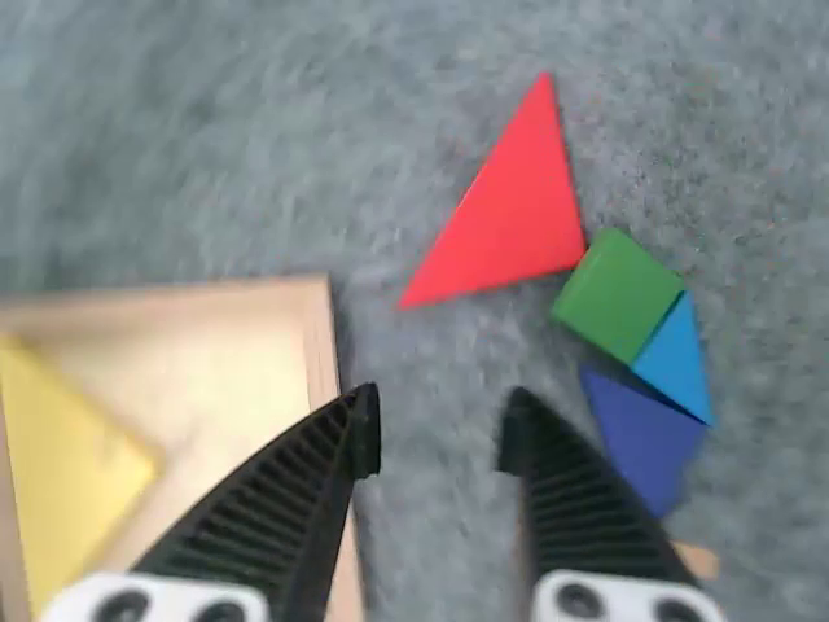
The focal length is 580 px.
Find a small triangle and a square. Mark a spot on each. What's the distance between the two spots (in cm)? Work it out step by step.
Small triangle: at (669, 362), depth ≈ 20.5 cm
Square: at (619, 292), depth ≈ 20.4 cm
Offset across the image ≈ 3.0 cm
Depth offset = 20.5 - 20.4 = 0.1 cm
Straight-line distance = √(offset across the image² + depth offset²) = √(3.0² + 0.1²) = 3.0 cm
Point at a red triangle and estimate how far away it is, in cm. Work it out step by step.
Location: (513, 230)
Edge pixels: (470, 188), (581, 257)
Size in pixels = √((581 - 470)² + (257 - 188)²) = 131 px
Real size ≈ 4.6 cm
Distance = focal length · real size / size in pixels = 580 · 4.6 / 131 = 20.4 cm
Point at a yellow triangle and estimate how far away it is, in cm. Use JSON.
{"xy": [82, 472], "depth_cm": 19.9}
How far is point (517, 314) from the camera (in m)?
0.211
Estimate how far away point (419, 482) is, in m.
0.210
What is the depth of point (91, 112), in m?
0.206
